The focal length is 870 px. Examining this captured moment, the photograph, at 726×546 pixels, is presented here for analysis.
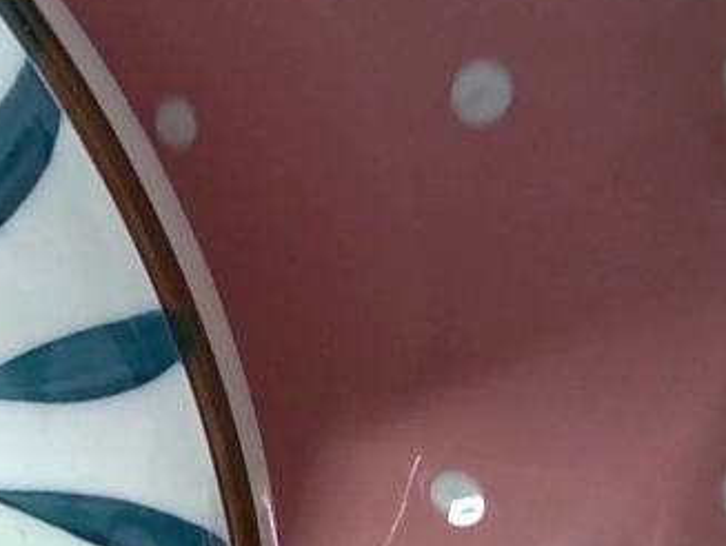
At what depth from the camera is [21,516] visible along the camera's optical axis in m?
0.12

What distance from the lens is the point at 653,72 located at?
0.356ft

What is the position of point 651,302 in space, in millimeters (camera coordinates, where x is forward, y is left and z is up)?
(116, -36, -4)

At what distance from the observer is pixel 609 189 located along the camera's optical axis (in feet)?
0.37

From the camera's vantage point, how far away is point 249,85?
11.4 centimetres

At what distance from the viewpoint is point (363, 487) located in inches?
5.00

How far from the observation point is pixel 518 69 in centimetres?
11.0

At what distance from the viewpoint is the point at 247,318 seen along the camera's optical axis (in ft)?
0.40

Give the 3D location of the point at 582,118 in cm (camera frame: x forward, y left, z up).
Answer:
(11.1, -2.6, 1.9)

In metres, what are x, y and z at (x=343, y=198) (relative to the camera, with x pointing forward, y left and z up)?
(0.116, 0.003, 0.010)

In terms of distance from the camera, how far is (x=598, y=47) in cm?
10.9

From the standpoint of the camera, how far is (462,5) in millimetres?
109
